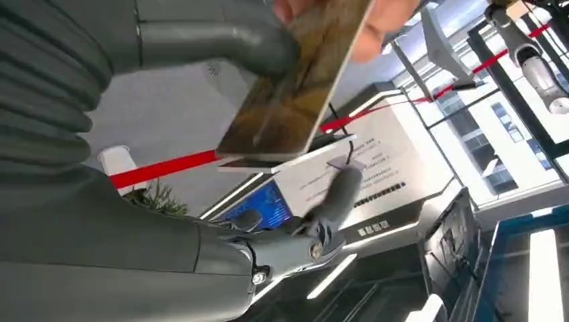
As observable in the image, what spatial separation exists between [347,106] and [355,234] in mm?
2274

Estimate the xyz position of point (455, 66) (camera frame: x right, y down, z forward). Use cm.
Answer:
(164.6, -93.8, 278.3)

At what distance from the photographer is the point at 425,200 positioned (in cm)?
448.6

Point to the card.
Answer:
[294,86]

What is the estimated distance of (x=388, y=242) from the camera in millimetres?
4865

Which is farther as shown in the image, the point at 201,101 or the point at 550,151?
the point at 550,151

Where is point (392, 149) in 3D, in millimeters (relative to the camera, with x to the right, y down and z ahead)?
(1731, -210, 4652)

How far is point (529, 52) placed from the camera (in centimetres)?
132.7

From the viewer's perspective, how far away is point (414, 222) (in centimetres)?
463.4

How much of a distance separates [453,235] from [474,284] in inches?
19.66

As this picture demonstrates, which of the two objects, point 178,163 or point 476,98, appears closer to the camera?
point 178,163

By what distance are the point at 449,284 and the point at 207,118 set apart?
8.301 ft

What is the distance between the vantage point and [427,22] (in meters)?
2.866

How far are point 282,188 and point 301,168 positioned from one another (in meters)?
0.554

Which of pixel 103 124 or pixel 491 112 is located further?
pixel 491 112

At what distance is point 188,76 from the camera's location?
79.99 inches

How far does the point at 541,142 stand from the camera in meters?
3.796

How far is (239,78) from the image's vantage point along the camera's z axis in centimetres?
105.2
